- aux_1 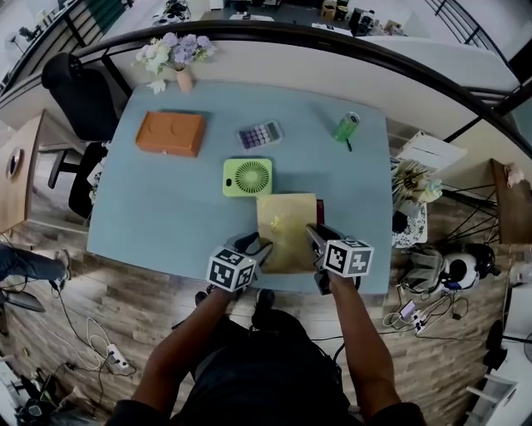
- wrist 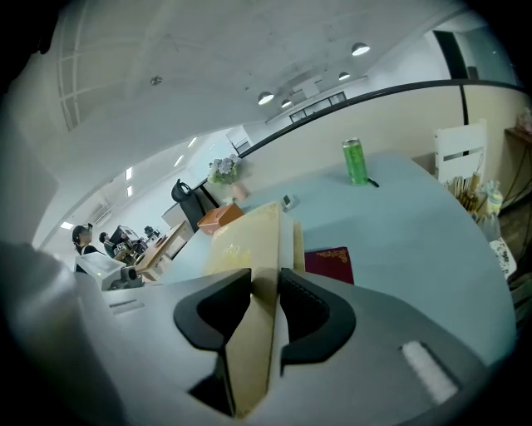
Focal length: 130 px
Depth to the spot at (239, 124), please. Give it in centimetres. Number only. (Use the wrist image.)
412
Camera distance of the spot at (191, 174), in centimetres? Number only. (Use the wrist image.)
596
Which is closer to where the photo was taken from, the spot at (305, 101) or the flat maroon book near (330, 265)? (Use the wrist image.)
flat maroon book near (330, 265)
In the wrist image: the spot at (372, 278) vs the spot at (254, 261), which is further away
spot at (372, 278)
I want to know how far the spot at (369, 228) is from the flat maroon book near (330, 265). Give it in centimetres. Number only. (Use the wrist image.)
14
